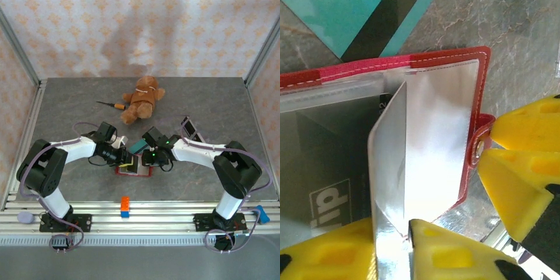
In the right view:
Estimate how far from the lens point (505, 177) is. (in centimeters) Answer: 11.2cm
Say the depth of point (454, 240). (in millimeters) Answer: 74mm
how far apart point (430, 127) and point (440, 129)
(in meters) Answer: 0.009m
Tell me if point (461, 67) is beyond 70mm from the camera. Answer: yes
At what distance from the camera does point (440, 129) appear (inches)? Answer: 5.2in
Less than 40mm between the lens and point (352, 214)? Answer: no
